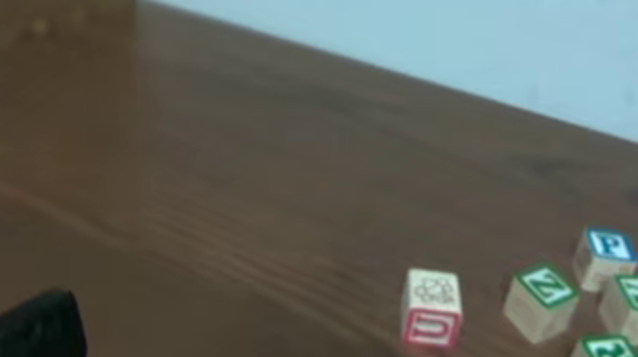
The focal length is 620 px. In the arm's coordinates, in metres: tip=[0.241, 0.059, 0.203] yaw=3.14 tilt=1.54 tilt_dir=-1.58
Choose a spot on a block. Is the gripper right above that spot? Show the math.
Block: at (635, 304)
Going straight down, the gripper lands: below the image
Gap right in the image ≈ 0.185 m
Gap up in the image ≈ 0.202 m
Image right, in the arm's axes = (cos(yaw), sin(yaw)) = (cos(3.14), sin(3.14)) = (-1.000, 0.002)
Image up, in the arm's axes = (-sin(yaw), cos(yaw)) = (-0.002, -1.000)
Move = gap right × image right + gap up × image up = 0.185 × (-1.000, 0.002) + 0.202 × (-0.002, -1.000) = (-0.185, -0.202) m
New position = tip + move = (0.241, 0.059) + (-0.185, -0.202) = (0.056, -0.143) m
Distance to move = √((-0.185)² + (-0.202)²) = 0.274 m
Lined up (within 0.02 m)? 0.274 ≥ 0.02, so no
